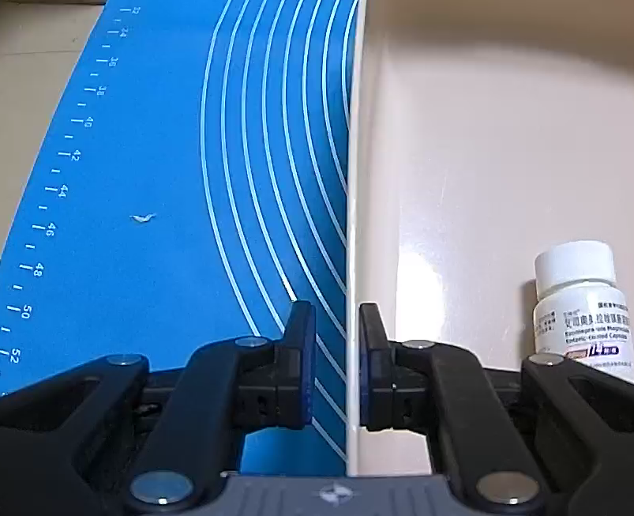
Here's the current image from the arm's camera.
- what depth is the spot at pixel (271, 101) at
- From the lens, the spot at pixel (271, 101) is about 11.0 inches away.
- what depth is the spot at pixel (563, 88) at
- From the lens, the spot at pixel (563, 88) is about 11.1 inches away.
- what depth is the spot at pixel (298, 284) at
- From the lens, the spot at pixel (298, 284) is about 9.5 inches away.
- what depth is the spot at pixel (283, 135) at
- From the lens, the spot at pixel (283, 135) is about 10.7 inches away.
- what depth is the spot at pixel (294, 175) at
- From the lens, the spot at pixel (294, 175) is about 10.3 inches away.
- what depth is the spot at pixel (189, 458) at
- From the lens, the spot at pixel (189, 458) is about 2.7 inches away.
